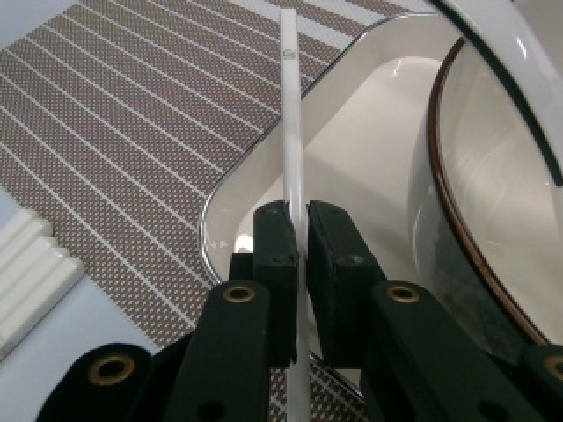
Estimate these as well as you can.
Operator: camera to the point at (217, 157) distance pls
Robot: Depth: 6 in.
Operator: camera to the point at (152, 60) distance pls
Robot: Depth: 8 in.
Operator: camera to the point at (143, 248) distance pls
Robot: Depth: 5 in.
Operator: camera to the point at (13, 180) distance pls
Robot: Depth: 6 in.
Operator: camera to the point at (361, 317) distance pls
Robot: Depth: 3 in.
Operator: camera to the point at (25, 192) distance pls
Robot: Depth: 6 in.
